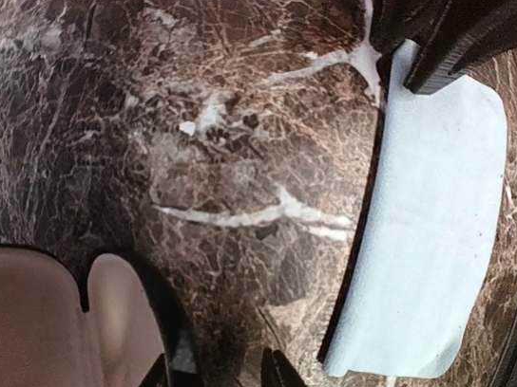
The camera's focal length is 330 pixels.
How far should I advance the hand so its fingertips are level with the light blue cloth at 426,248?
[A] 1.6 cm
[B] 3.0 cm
[B]
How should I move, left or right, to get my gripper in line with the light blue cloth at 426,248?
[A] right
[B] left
[A]
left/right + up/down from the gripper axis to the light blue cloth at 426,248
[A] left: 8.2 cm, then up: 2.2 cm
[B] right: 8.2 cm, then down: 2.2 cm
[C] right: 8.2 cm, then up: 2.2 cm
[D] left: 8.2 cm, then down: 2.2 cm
[C]
